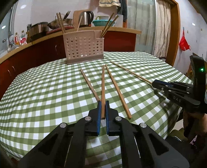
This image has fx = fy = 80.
Q: How far from the camera would you say the darker chopstick at (103, 84) is (cm)? Roughly is fine. Number only.
A: 20
Q: What's the distance from my viewpoint to the spot at (65, 124) (cm)? Roughly is fine. Number only.
A: 6
Q: Let me know the depth of the holder at (84, 46). (in cm) Roughly is fine. Number only.
A: 31
Q: i need the depth for the spot at (132, 44)
(in cm) Roughly is fine. Number only.
A: 67
Q: What's the distance to the spot at (160, 34) from the camera position (cm)? Roughly is fine. Number only.
A: 123
Q: Need depth of the spot at (145, 37) from the camera. (in cm) Roughly is fine. Number only.
A: 132
